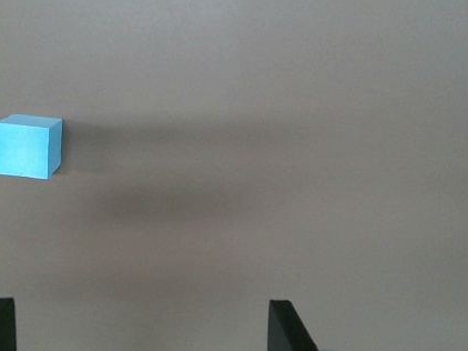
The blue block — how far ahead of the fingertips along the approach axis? That'd be 315 mm.
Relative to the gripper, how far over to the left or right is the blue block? 148 mm left, more or less.
